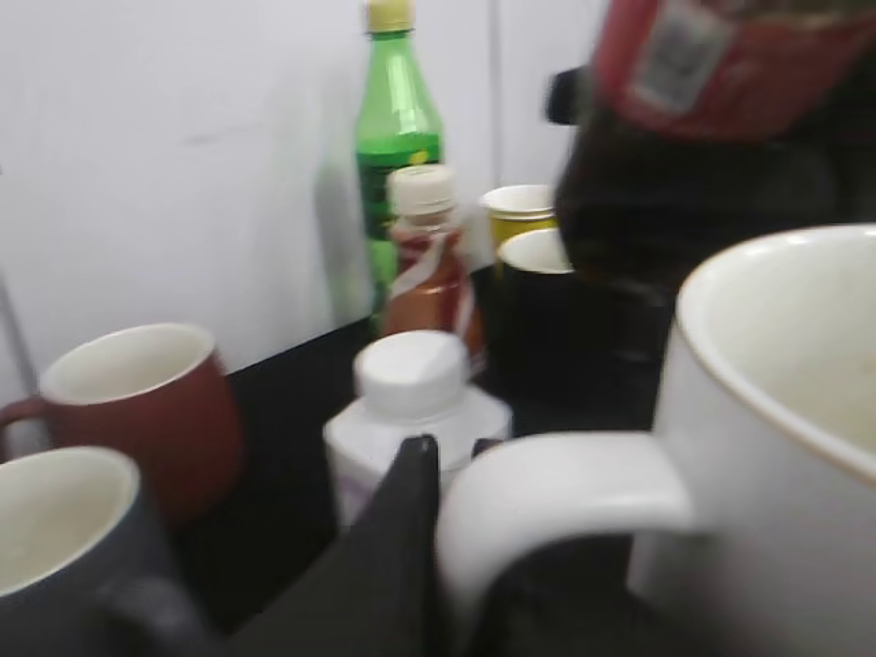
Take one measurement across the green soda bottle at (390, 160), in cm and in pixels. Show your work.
Real span ≈ 5.4 cm
Edges: (357, 160), (440, 160)
Span in the image = 440 - 357 = 83 px
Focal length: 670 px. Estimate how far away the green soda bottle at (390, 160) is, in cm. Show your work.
Distance = focal length × real span / span in the image = 670 × 5.4 / 83 = 43.6 cm
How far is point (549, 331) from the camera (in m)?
0.403
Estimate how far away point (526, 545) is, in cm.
7.3
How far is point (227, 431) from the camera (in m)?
0.339
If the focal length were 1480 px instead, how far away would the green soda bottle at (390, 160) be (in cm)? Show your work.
Distance = focal length × real span / span in the image = 1480 × 5.4 / 83 = 96.3 cm
